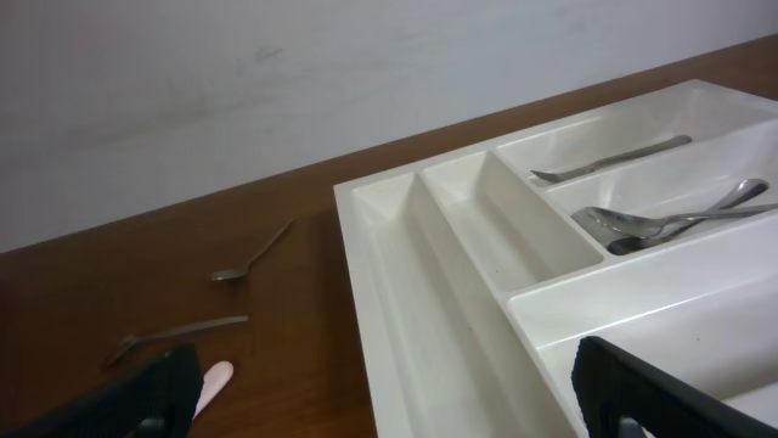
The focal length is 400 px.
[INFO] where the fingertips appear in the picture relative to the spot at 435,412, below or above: above
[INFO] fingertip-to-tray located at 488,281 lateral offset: 6.6 cm to the right
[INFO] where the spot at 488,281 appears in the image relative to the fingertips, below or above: above
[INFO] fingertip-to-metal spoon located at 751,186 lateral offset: 33.0 cm to the right
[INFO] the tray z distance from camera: 26.6 cm
